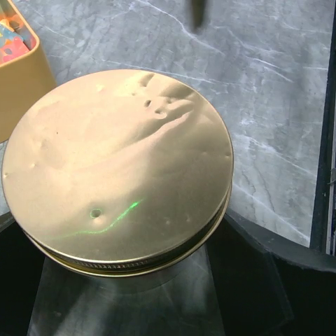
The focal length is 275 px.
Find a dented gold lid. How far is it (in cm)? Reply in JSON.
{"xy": [116, 161], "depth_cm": 9.2}
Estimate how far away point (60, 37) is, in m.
0.234
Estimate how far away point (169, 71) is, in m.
0.209
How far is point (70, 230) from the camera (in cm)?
8.1
